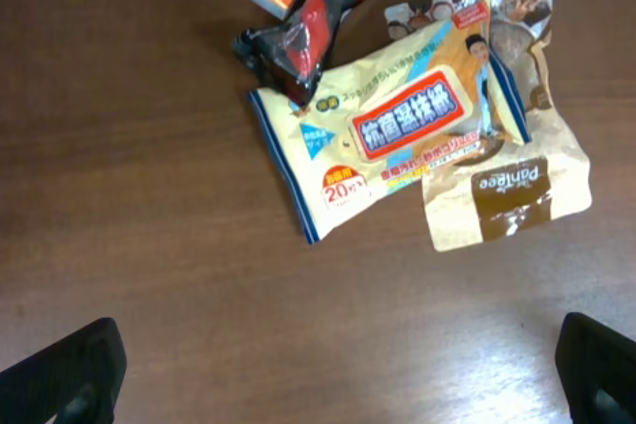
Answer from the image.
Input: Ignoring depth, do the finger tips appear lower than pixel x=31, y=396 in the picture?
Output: No.
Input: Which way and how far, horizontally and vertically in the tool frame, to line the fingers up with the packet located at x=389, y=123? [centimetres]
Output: Right: 3.7 cm / down: 4.2 cm.
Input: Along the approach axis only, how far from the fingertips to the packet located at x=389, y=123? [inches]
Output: 10.7 in.
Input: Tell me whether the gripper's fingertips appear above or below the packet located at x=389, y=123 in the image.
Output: Below.
